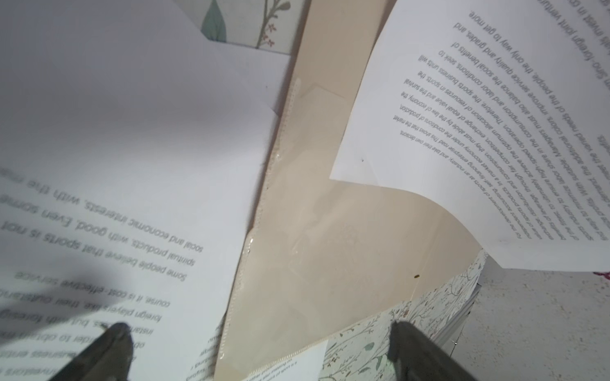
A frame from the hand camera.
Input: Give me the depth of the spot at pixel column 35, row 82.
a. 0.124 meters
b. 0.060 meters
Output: b
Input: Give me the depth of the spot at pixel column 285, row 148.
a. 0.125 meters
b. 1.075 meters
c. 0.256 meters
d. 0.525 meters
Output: a
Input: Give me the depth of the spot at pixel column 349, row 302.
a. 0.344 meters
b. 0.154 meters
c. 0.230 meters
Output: c
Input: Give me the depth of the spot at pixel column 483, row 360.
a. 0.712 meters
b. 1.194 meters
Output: a
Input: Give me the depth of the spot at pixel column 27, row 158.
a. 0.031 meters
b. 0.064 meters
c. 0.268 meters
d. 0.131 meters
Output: b
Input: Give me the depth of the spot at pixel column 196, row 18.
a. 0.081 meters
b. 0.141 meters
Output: a
